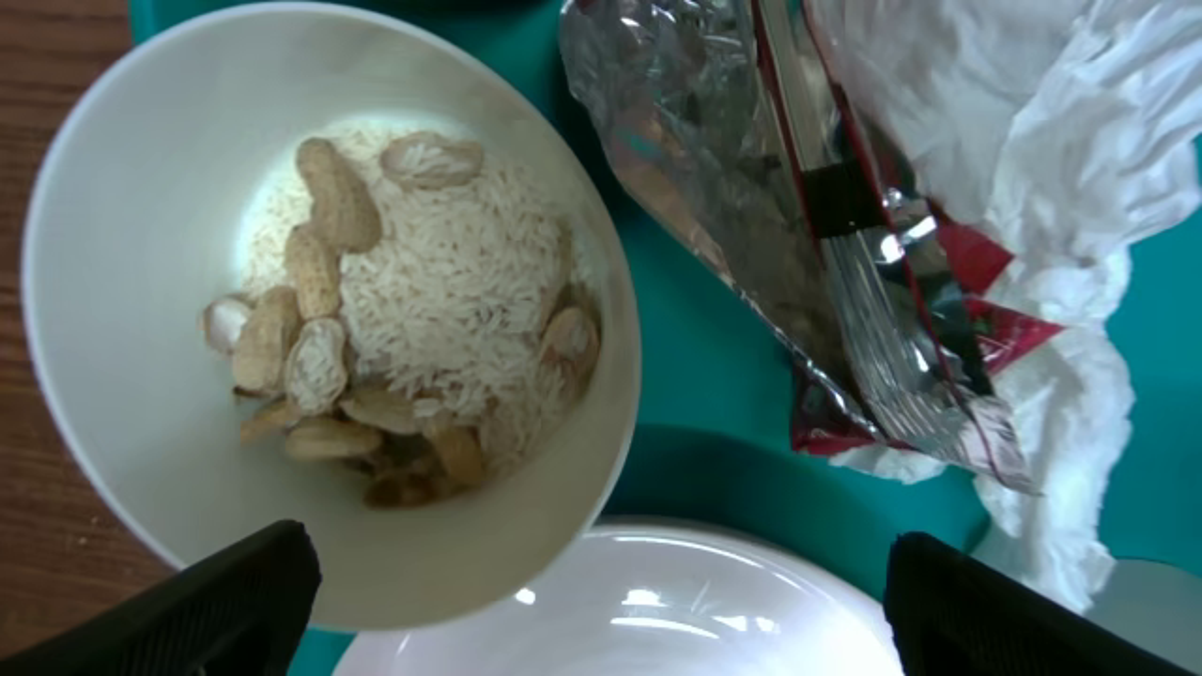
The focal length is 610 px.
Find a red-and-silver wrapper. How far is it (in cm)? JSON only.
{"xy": [832, 231], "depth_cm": 8.6}
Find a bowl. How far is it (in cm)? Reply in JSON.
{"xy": [181, 128], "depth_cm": 11.8}
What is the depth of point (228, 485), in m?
0.141
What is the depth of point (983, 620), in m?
0.073
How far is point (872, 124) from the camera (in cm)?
8.5
